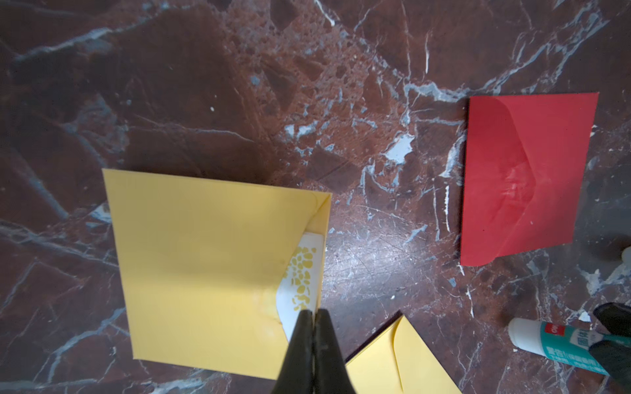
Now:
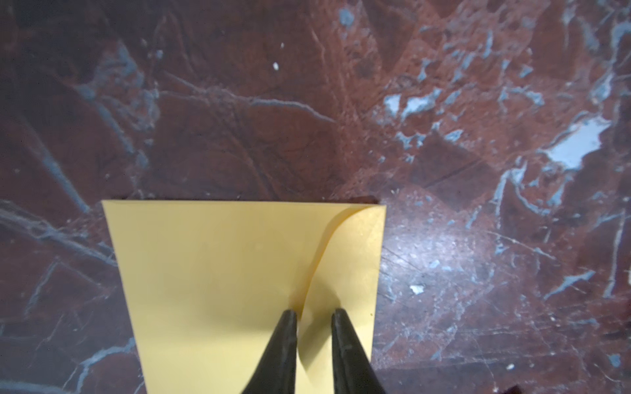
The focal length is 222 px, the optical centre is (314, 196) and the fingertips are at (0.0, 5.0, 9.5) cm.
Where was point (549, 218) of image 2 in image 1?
[394, 194]
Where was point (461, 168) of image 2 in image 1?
[338, 167]
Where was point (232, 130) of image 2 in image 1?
[183, 150]
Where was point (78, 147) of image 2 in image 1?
[60, 168]
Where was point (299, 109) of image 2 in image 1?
[230, 135]
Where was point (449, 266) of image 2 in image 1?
[341, 231]
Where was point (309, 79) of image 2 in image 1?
[235, 116]
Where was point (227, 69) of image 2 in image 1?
[179, 111]
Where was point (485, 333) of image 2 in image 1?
[372, 275]
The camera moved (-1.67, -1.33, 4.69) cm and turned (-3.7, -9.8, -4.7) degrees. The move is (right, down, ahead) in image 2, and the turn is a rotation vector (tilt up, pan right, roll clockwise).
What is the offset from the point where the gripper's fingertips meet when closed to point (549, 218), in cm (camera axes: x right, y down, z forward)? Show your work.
Same point in image 1: (394, 194)
Lens distortion: small
Corrected for the turn = (394, 194) rotated by (3.7, 9.8, 4.7) degrees = (441, 188)
Parallax in x = 441 - 549 = -108 px
Pixels from centre = 441 - 314 = 127 px
Depth = (focal length · move right - pixels from centre · move ahead) / parallax = (222 · (-1.67) - 127 · 4.69) / (-108) = (-370.74 - 595.63) / (-108) = -966.37 / (-108) = 8.9 cm
Right of the camera = (x - centre x) · depth / focal length = (549 - 314) · 8.9 / 222 = 9.4 cm
Down from the camera = (y - centre y) · depth / focal length = (218 - 196) · 8.9 / 222 = 0.9 cm
From the fingertips = (right, down, depth) - fingertips = (9.4, 0.9, 8.9) - (0.0, 5.0, 9.5) = (9.4, -4.1, -0.6) cm
Is that point where the fingertips would close? no
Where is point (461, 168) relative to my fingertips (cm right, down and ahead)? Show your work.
Same point in image 1: (338, 167)
Lens distortion: small
Corrected for the turn = (338, 167) rotated by (3.7, 9.8, 4.7) degrees = (381, 155)
Parallax in x = 381 - 461 = -80 px
Pixels from centre = 381 - 314 = 67 px
Depth = (focal length · move right - pixels from centre · move ahead) / parallax = (222 · (-1.67) - 67 · 4.69) / (-80) = (-370.74 - 314.23) / (-80) = -684.97 / (-80) = 8.6 cm
Right of the camera = (x - centre x) · depth / focal length = (461 - 314) · 8.6 / 222 = 5.7 cm
Down from the camera = (y - centre y) · depth / focal length = (168 - 196) · 8.6 / 222 = -1.1 cm
From the fingertips = (right, down, depth) - fingertips = (5.7, -1.1, 8.6) - (0.0, 5.0, 9.5) = (5.7, -6.1, -0.9) cm
Is that point where the fingertips would close? no
